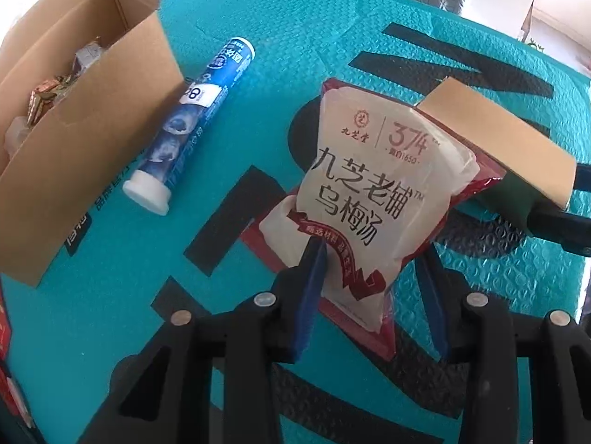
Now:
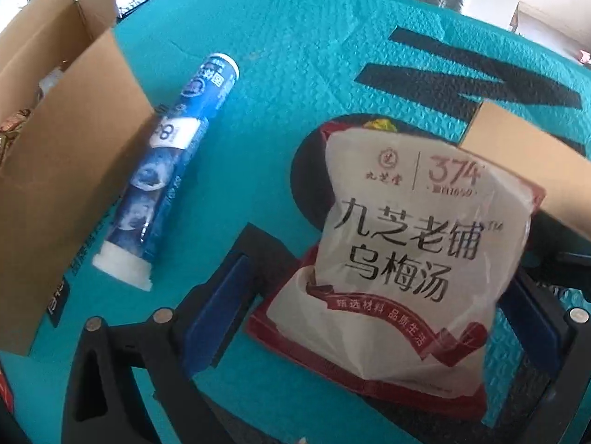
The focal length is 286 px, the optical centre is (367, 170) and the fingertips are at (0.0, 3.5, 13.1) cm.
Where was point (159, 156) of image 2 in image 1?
[186, 110]
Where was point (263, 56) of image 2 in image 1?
[275, 42]
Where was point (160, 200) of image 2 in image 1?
[184, 143]
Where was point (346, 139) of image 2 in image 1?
[332, 97]
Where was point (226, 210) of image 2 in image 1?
[233, 157]
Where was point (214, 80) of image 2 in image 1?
[234, 57]
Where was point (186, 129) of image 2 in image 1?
[210, 92]
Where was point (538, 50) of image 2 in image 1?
[520, 46]
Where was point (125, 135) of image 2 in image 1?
[158, 96]
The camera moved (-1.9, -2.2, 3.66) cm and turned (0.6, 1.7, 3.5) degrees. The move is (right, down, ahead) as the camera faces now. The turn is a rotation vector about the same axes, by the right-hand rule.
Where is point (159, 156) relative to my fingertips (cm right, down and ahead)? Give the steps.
Match in image 1: (186, 110)
Lens distortion: too large to triangulate
Estimated depth: about 11.4 cm
Right of the camera: about -10.3 cm
Down from the camera: about -0.7 cm
From the fingertips = (right, down, depth) - fingertips = (-10.3, -0.7, 11.4) - (0.0, 3.5, 13.1) = (-10.3, -4.2, -1.7) cm
Between the fingers? no
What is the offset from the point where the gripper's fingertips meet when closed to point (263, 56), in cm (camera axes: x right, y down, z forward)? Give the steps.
Match in image 1: (275, 42)
Lens distortion: too large to triangulate
Estimated depth: about 19.8 cm
Right of the camera: about -8.0 cm
Down from the camera: about -8.8 cm
From the fingertips = (right, down, depth) - fingertips = (-8.0, -8.8, 19.8) - (0.0, 3.5, 13.1) = (-8.0, -12.3, 6.7) cm
Between the fingers? no
